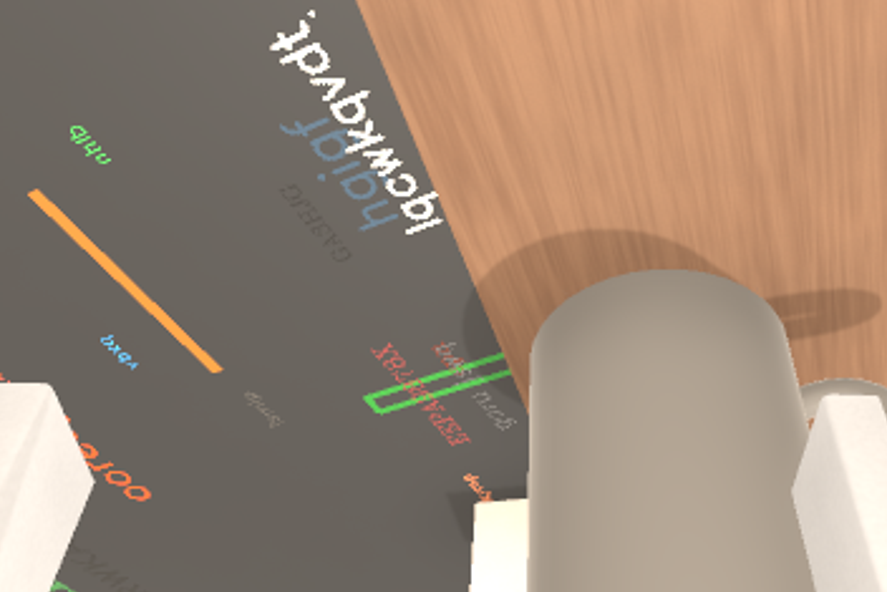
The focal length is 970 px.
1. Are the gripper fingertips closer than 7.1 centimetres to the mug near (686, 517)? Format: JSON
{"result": false}
